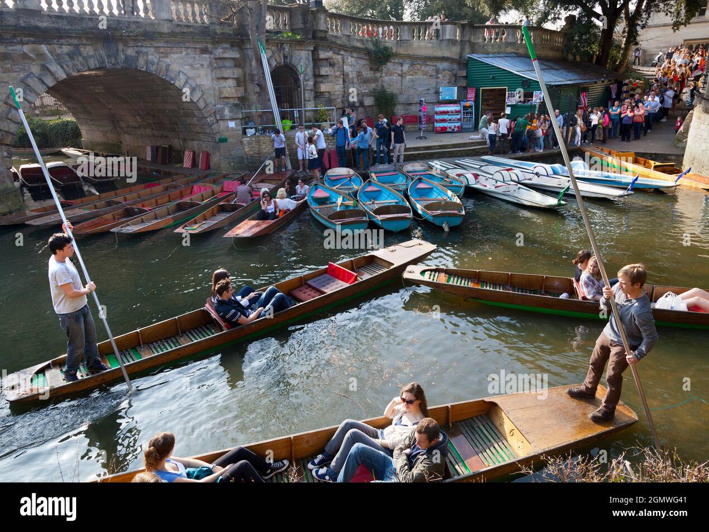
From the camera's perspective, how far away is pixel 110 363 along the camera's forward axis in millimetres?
7521

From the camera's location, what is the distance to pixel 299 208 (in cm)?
1526

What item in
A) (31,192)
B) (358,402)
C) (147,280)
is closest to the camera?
(358,402)

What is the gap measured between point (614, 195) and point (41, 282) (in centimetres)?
1588

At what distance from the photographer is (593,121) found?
2131cm

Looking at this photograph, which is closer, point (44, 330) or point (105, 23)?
point (44, 330)

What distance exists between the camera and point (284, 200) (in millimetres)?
14223

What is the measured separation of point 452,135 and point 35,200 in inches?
679

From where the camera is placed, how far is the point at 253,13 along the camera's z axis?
58.8ft

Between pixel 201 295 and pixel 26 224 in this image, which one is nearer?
pixel 201 295

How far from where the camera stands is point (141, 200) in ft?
52.0

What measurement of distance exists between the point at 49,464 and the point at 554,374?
6.83 metres

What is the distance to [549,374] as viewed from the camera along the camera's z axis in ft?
24.4

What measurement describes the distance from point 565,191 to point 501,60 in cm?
1140

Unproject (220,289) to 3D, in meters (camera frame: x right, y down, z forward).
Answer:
(-2.13, 0.38, 7.93)

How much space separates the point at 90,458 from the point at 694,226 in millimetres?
14838

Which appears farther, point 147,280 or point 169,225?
point 169,225

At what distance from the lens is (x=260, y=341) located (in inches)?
337

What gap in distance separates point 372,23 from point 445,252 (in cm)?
1488

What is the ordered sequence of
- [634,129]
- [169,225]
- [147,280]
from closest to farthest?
1. [147,280]
2. [169,225]
3. [634,129]

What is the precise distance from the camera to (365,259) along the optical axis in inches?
426

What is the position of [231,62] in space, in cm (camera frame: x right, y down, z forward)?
(-463, -762, 1874)

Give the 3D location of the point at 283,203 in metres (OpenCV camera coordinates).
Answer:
(-2.01, -1.77, 14.19)
